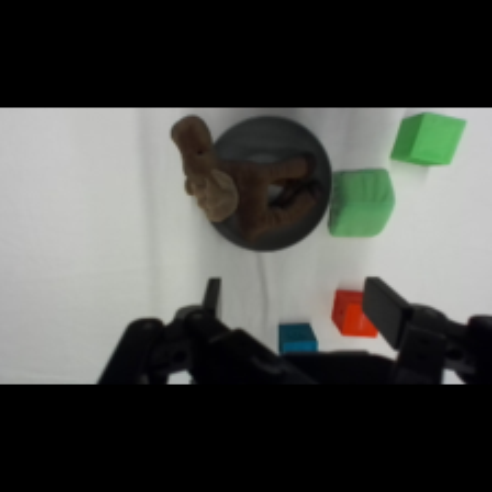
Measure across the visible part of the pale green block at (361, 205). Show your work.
True size ≈ 9.8 cm
Opposite edges: (361, 170), (361, 236)
Size in the image = 236 − 170 = 66 px
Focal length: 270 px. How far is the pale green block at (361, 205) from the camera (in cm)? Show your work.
Depth = focal length × true size ÷ size in the image = 270 × 9.8 ÷ 66 = 40.1 cm
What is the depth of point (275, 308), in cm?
46.4
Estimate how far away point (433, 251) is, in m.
0.44
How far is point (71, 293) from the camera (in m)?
0.46
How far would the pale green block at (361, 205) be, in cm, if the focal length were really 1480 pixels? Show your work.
Depth = focal length × true size ÷ size in the image = 1480 × 9.8 ÷ 66 = 219.8 cm
